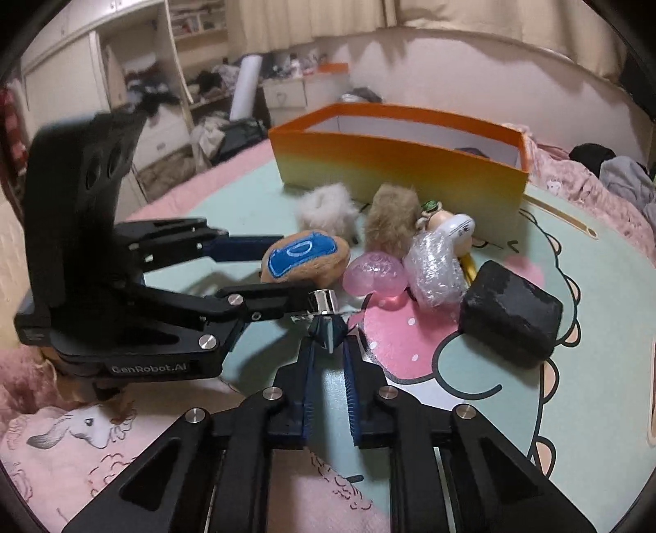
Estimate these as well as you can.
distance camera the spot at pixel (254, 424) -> Approximately 6.2 centimetres.
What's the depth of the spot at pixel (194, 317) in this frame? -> Approximately 9.8 centimetres.
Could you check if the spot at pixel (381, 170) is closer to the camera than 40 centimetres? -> Yes.
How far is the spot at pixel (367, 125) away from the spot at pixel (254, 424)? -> Approximately 33.3 centimetres.
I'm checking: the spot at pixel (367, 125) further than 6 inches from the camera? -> Yes.
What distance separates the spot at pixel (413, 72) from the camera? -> Approximately 101.2 centimetres.
